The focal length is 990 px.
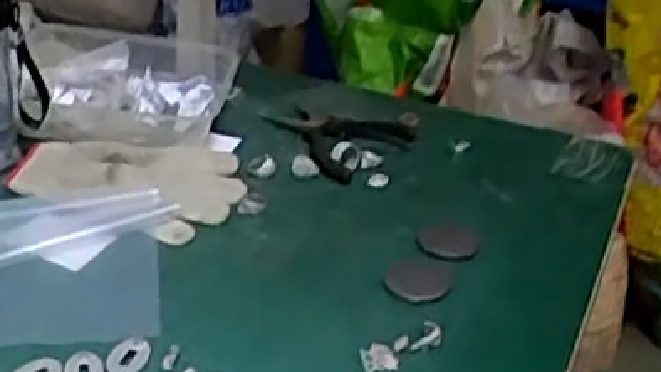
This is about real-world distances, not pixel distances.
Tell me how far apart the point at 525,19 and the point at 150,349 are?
137.3 centimetres

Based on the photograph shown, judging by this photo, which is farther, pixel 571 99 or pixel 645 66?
pixel 571 99

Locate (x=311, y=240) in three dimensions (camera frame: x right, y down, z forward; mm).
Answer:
(-16, 45, 826)

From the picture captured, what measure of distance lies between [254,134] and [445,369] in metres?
0.372

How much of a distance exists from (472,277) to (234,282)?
0.608ft

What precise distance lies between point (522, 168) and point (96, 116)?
399 millimetres

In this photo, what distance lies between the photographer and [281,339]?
69.9cm

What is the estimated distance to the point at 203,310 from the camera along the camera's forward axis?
2.361ft

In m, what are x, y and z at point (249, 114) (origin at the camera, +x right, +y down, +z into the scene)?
(-0.084, -0.073, 1.013)

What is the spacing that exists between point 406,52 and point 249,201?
1141mm

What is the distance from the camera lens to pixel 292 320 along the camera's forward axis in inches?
28.53

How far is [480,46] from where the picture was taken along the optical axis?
1.889 metres

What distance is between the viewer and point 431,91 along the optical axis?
2.015m

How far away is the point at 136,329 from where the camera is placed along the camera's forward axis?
0.698 m

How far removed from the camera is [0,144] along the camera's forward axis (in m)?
0.898

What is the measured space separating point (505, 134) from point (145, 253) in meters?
0.412

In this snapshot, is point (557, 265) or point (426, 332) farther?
point (557, 265)

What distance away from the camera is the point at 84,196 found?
2.745 ft

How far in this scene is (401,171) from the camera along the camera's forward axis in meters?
0.925

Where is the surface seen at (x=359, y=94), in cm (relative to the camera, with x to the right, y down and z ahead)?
(3.1, -9.8, 105.7)

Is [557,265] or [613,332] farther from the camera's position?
[613,332]

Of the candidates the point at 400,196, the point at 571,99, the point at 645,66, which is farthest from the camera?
the point at 571,99

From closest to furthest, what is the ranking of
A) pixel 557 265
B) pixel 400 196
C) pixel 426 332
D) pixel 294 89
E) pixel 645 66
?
pixel 426 332
pixel 557 265
pixel 400 196
pixel 294 89
pixel 645 66
